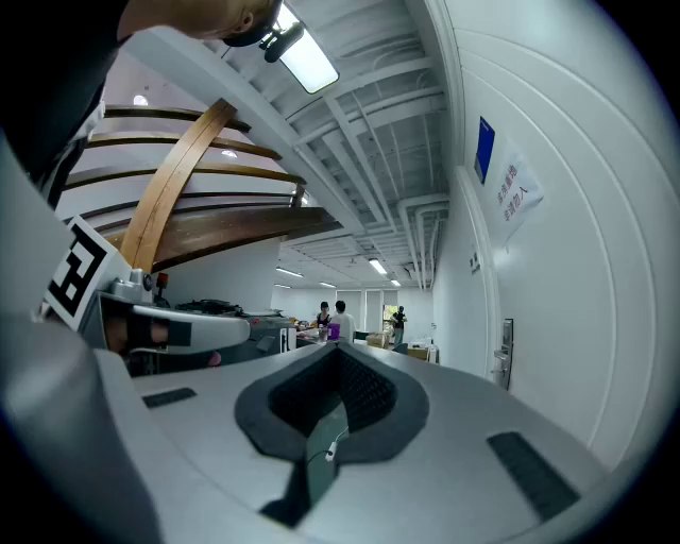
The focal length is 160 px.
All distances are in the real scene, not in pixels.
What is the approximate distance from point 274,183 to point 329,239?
5.019ft

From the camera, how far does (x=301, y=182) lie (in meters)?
1.396

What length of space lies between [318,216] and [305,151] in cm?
69.3

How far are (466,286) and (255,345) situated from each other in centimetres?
154.9

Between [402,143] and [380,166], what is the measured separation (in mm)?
315

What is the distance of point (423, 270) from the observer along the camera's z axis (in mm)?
3390

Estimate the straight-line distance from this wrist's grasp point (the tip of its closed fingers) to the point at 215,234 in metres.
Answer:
1.035

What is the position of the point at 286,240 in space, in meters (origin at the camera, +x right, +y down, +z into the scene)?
(-0.972, -0.478, 2.864)

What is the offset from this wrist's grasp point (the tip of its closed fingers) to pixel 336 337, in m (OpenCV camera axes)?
(-0.025, 0.779, 1.685)

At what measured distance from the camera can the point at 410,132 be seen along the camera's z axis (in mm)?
1035

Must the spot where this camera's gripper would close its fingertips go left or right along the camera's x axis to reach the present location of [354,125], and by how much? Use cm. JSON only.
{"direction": "right", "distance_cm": 10.8}

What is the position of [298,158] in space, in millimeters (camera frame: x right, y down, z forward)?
(-341, -896, 1170)

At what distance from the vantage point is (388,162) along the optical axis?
1.365 m

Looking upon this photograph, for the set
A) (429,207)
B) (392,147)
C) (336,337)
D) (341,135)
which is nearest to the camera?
(341,135)

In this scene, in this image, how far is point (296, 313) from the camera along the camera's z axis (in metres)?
4.718

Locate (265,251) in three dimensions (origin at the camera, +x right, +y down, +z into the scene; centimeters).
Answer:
(-125.8, -25.9, 258.5)

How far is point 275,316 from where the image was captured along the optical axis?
1.330 metres

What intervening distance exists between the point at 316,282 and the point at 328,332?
3176mm

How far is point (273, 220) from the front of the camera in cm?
118.0

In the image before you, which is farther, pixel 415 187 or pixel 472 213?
pixel 415 187

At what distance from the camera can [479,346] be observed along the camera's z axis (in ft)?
2.277

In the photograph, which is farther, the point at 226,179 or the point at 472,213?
the point at 226,179

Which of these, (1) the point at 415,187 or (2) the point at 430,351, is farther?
(2) the point at 430,351

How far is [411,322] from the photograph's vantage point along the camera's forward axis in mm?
4660

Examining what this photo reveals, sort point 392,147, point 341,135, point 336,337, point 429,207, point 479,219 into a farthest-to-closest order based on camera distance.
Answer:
point 336,337 → point 429,207 → point 392,147 → point 341,135 → point 479,219

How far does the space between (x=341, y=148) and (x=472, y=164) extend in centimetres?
87.8

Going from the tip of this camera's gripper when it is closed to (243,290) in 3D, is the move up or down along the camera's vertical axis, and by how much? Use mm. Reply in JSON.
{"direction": "down", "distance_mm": 310}
